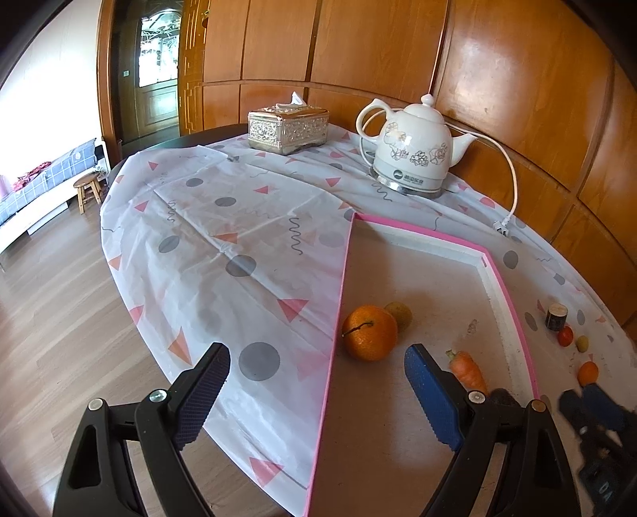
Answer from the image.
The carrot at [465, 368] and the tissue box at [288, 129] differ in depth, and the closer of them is the carrot.
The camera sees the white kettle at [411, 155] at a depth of 14.3 in.
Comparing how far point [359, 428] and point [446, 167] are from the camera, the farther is point [446, 167].
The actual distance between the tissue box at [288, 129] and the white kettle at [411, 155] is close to 10.2 in.
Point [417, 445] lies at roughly 5.1 in from the camera.
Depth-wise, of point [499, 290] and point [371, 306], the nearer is point [371, 306].
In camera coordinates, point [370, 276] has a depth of 9.4 in.
